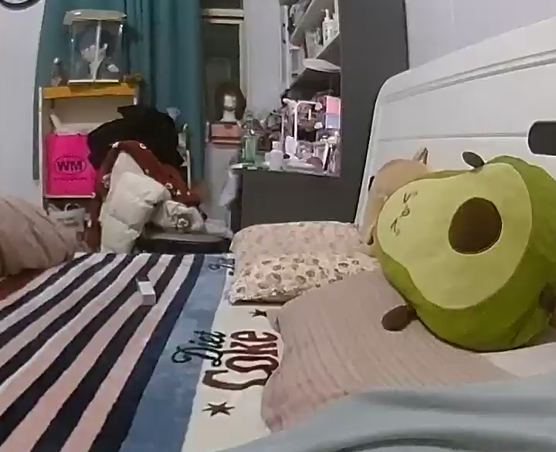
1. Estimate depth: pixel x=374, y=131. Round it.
158 cm
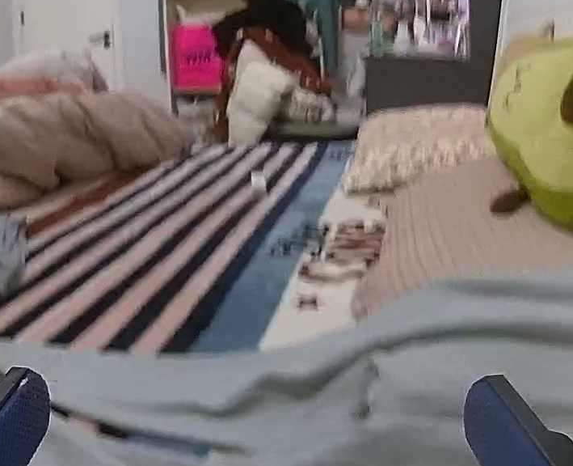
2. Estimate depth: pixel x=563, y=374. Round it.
26 cm
